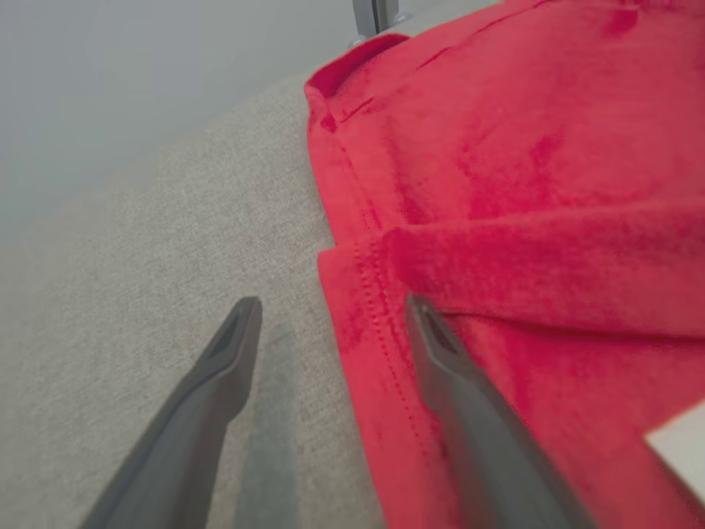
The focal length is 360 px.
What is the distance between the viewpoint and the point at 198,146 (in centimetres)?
19.8

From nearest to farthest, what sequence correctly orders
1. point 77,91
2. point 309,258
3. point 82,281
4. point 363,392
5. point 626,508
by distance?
point 626,508
point 363,392
point 309,258
point 82,281
point 77,91

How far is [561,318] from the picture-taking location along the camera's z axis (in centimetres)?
8.7

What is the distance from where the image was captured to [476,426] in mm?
66

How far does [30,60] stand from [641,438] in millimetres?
515

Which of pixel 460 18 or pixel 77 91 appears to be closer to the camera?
pixel 460 18

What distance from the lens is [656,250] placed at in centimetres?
7.9

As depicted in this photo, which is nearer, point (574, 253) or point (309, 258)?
point (574, 253)

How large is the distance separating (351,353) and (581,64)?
0.451 ft

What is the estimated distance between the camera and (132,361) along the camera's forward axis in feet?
0.391

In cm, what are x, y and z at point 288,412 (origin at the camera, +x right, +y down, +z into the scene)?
(-1.8, 4.1, 9.8)

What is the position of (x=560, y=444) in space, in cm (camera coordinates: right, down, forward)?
(4.5, 3.9, 7.6)

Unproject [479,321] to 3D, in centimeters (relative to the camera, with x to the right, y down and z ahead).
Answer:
(3.3, 1.5, 9.5)

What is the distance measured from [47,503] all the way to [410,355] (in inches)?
4.59

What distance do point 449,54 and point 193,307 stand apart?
148 millimetres

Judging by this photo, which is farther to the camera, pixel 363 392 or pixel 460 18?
pixel 460 18

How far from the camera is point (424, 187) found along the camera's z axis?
0.125m

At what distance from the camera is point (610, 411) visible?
3.03 inches

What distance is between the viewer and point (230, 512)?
8.7cm

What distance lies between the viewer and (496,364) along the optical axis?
3.43 inches

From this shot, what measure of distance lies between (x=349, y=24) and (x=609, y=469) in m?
0.542

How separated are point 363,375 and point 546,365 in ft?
0.147

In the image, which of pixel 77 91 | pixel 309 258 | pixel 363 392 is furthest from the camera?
pixel 77 91
